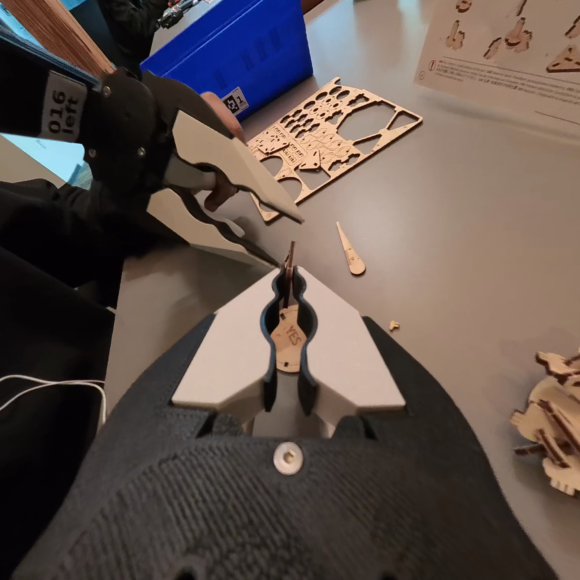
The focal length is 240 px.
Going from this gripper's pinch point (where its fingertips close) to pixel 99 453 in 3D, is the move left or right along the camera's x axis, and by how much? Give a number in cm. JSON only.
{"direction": "left", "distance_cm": 4.2}

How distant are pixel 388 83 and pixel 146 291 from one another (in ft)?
1.263

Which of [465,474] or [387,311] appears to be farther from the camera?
[387,311]

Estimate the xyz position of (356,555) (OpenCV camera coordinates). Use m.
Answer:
(0.010, 0.042, 0.038)

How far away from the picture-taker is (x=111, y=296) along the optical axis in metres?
0.363

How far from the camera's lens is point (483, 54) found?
0.643 feet

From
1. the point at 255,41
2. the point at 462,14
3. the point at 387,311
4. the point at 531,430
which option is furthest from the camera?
the point at 255,41

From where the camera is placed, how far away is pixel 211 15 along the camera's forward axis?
17.21 inches

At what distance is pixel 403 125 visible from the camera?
0.250 metres

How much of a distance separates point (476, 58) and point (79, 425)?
470mm

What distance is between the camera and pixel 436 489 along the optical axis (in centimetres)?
4.6

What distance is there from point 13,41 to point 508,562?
0.763 ft

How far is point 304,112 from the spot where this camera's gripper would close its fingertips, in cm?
29.3

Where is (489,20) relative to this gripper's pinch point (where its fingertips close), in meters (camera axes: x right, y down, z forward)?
(0.152, -0.191, 0.033)

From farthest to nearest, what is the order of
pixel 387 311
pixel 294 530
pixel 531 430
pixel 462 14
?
pixel 462 14 > pixel 387 311 > pixel 531 430 > pixel 294 530

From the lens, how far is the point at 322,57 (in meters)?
0.399

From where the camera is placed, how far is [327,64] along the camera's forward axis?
15.02 inches

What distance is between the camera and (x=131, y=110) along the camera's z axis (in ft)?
0.513

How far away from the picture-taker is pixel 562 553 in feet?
0.321

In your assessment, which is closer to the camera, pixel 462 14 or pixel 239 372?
pixel 239 372

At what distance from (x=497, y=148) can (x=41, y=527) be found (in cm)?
45.4

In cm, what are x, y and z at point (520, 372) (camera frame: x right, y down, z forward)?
(12.1, 4.3, 12.8)

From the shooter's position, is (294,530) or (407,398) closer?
(294,530)

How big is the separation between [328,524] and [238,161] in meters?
0.166

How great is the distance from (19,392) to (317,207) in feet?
1.012

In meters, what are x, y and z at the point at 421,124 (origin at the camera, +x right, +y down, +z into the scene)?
(0.130, -0.163, 0.240)

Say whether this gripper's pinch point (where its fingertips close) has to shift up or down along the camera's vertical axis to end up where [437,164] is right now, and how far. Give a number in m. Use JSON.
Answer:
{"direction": "up", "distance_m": 0.094}
